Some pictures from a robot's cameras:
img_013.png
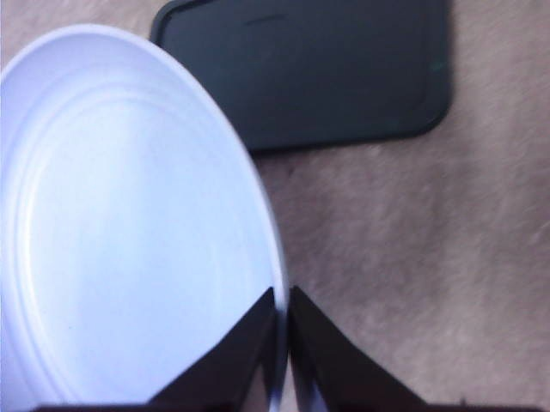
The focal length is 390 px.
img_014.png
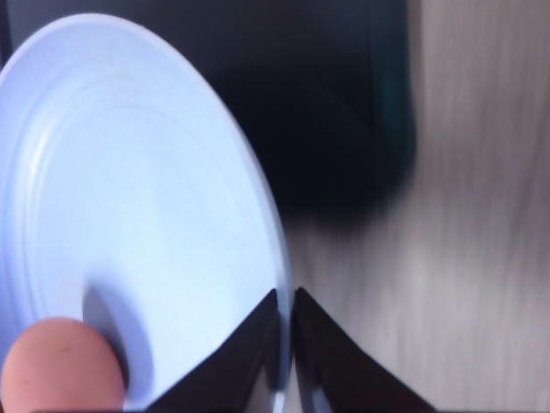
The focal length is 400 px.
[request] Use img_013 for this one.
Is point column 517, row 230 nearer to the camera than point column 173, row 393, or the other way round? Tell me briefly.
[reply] I'd say point column 173, row 393.
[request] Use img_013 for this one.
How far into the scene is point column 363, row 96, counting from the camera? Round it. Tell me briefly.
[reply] I'd say 25 cm.
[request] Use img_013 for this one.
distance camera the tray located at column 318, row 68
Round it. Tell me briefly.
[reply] I'd say 27 cm.
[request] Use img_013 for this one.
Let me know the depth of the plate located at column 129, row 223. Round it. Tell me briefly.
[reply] Maybe 17 cm.
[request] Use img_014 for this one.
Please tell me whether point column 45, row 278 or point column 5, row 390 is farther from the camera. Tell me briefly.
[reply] Point column 45, row 278 is deeper.
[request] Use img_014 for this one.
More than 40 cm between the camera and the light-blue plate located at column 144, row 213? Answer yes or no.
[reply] no
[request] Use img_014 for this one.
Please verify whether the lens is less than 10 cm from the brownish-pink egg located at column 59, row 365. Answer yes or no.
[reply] no
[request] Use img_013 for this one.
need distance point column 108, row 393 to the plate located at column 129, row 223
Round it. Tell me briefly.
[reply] About 8 cm, straight-line.
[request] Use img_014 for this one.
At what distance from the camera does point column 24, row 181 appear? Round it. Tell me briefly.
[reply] 19 cm, roughly.
